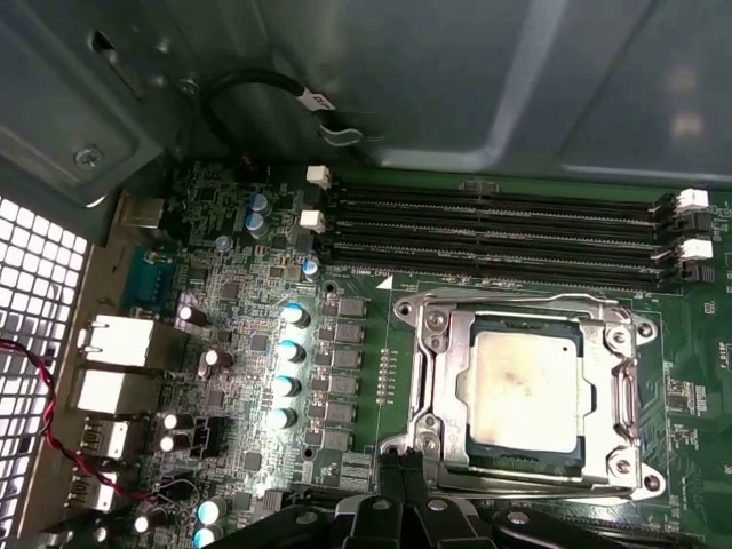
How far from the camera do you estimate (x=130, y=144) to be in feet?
0.483

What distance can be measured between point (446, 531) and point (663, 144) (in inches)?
6.23

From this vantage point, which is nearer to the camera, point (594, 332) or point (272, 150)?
point (594, 332)

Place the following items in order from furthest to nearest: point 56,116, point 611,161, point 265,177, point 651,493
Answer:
point 265,177 → point 611,161 → point 651,493 → point 56,116

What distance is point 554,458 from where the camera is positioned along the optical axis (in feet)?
0.538

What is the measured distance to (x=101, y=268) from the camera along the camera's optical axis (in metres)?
0.170

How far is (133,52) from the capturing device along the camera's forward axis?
13.4 cm

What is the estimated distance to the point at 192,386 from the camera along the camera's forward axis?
7.27 inches

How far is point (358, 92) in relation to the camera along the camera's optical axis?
0.532 feet

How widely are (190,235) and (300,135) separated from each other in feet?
0.217

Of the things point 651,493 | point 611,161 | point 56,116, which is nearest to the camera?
point 56,116

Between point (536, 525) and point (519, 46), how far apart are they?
12.8 centimetres

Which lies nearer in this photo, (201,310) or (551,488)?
(551,488)

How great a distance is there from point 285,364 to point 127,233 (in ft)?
0.273

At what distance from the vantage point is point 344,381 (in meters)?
0.174

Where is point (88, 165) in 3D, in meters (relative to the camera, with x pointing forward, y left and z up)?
(0.138, 0.085, 0.036)

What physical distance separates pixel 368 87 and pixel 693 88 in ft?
0.337

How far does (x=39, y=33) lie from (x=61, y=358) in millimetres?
102

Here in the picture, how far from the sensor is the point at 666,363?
17.3 centimetres

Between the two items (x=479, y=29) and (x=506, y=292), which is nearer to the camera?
(x=479, y=29)

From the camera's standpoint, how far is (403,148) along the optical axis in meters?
0.195

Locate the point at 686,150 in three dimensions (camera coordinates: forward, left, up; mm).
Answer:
(169, -122, 49)

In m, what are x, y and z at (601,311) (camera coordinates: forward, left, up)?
(0.176, -0.092, -0.012)
